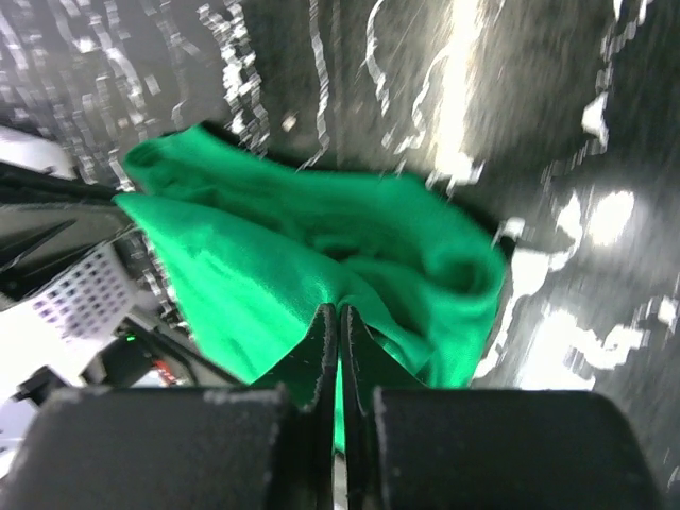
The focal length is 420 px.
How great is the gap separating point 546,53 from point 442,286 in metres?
0.09

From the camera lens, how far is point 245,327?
28.3cm

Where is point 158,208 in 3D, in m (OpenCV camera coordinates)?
(-0.101, -0.028, 0.225)

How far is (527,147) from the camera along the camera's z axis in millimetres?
136

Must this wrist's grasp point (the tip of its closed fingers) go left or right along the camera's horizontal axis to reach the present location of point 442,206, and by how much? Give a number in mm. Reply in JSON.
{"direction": "right", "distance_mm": 41}

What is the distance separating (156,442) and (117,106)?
0.978ft

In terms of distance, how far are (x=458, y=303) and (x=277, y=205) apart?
10.2 cm

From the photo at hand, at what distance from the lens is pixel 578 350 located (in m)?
0.17

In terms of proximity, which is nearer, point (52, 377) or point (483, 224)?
point (483, 224)

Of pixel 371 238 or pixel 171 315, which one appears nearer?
pixel 371 238

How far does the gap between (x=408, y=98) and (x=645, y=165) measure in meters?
0.08

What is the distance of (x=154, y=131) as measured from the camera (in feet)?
0.86

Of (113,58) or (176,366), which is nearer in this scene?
(113,58)

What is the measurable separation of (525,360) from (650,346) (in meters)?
0.05

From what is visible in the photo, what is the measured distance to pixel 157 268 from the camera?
0.40 metres

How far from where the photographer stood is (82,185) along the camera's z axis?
0.23 meters

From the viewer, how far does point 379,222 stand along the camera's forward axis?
0.607 ft

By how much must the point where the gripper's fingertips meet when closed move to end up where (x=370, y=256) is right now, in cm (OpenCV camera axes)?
(1.4, -2.1, 4.6)

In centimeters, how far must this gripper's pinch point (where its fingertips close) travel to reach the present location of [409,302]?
4.6

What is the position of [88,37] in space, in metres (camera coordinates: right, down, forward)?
(-0.153, -0.133, 0.247)

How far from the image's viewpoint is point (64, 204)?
0.694 feet

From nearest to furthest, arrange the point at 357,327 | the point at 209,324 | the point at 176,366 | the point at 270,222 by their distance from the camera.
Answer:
the point at 357,327 → the point at 270,222 → the point at 209,324 → the point at 176,366

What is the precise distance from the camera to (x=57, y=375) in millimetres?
466

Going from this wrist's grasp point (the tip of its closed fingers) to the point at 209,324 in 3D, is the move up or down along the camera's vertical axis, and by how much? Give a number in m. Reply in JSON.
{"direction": "down", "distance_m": 0.030}

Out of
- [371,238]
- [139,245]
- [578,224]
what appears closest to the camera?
[578,224]

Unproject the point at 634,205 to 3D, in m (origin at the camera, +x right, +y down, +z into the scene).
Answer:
(0.090, -0.017, 0.127)

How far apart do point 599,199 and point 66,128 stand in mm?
380
